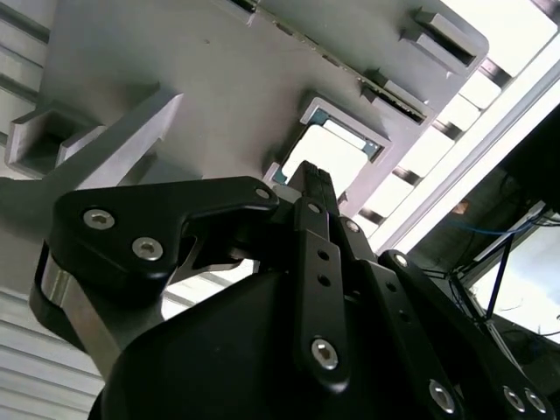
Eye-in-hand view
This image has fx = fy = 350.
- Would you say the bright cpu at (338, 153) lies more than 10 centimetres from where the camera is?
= Yes.
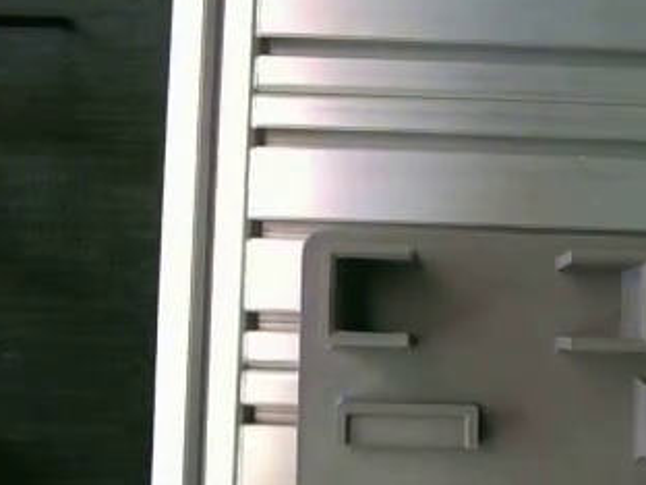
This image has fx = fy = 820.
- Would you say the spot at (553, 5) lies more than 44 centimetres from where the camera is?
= No.
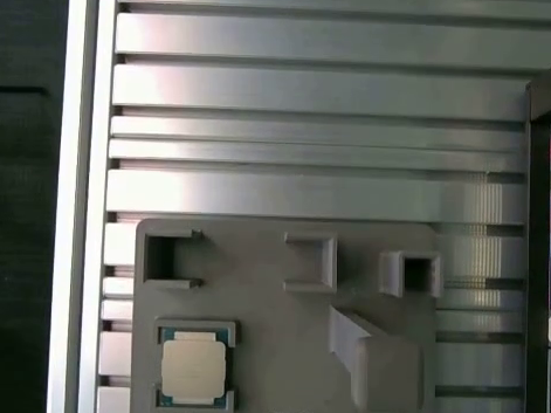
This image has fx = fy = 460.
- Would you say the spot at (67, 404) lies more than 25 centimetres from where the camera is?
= Yes.
